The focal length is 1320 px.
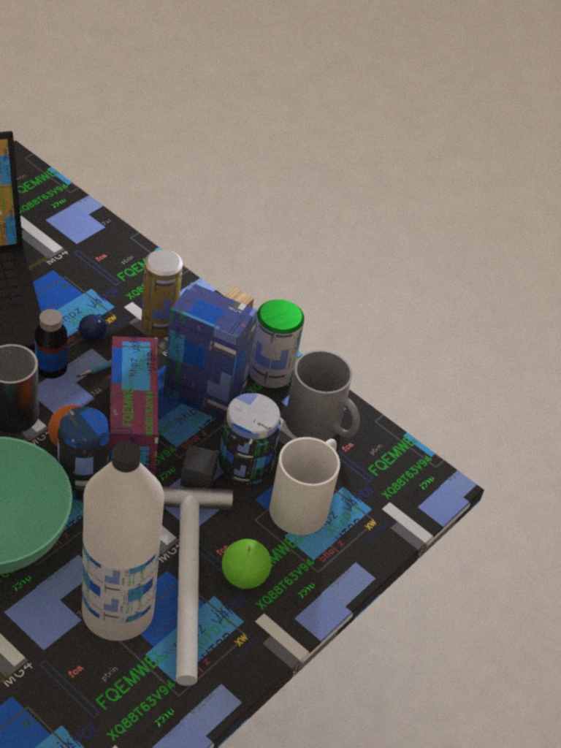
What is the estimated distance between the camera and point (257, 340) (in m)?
1.837

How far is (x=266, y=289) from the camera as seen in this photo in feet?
10.088

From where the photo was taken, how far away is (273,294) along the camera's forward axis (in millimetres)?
3066

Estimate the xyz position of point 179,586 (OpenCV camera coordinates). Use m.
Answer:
(-0.125, 0.262, 1.632)

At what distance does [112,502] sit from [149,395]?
1.087 feet

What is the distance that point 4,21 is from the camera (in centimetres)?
366.0

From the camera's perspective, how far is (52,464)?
65.74 inches

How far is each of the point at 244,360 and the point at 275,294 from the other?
1.287 metres

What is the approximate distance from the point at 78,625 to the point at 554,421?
1573 mm

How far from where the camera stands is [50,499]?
1681mm

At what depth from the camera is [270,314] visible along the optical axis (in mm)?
1819

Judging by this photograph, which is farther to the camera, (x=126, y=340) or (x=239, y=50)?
(x=239, y=50)

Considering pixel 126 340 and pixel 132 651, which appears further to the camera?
pixel 126 340

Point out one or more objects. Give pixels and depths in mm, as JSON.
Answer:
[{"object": "can", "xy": [276, 343], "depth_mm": 1818}]

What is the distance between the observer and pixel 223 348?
1736mm

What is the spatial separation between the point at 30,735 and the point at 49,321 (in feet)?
1.850

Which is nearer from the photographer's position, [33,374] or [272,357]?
[33,374]

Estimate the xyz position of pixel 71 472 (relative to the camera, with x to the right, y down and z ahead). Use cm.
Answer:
(-26.5, 12.6, 167.6)
